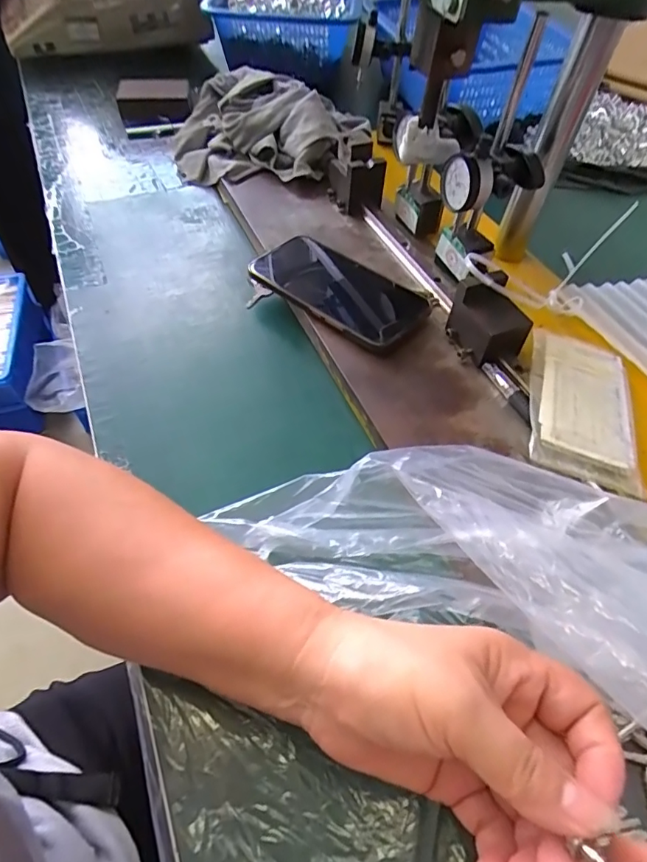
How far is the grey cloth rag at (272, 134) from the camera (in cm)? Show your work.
Opposite edges: (174, 136), (370, 126)
Real size ≈ 23.4 cm
Size in the image = sqrt((370 - 174)^2 + (136 - 126)^2) = 196 px
Focal length ≈ 500 px
Depth = focal length * real size / size in the image = 500 * 23.4 / 196 = 59.7 cm
